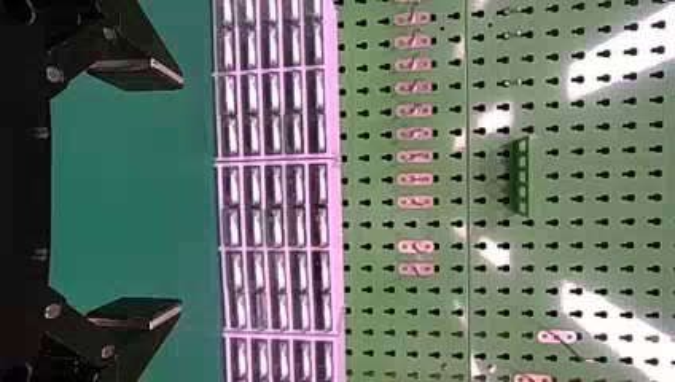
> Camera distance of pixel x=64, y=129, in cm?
roughly 34.1 cm
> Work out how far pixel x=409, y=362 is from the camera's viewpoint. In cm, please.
roughly 78.0 cm
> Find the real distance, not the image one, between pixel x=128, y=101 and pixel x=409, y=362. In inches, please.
roughly 29.4 in
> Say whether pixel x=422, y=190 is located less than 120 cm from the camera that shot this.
yep
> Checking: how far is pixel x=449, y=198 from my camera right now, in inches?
roughly 29.5 in
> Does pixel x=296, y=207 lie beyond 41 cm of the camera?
yep
